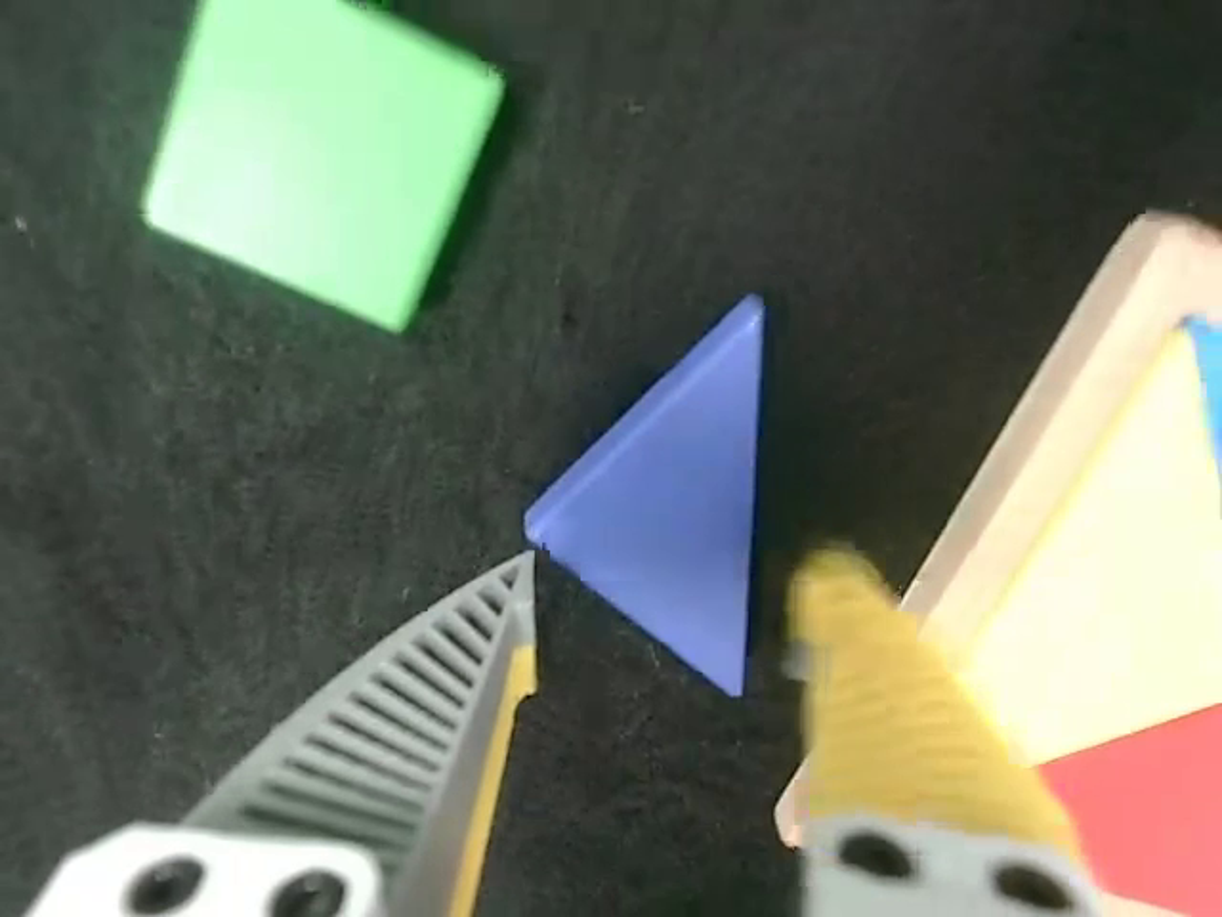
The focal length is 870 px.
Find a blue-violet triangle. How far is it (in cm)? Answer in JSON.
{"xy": [669, 501], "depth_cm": 12.6}
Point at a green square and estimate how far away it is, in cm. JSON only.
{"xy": [327, 155], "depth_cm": 10.3}
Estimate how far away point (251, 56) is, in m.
0.099
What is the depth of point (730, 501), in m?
0.127
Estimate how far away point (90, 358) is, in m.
0.122
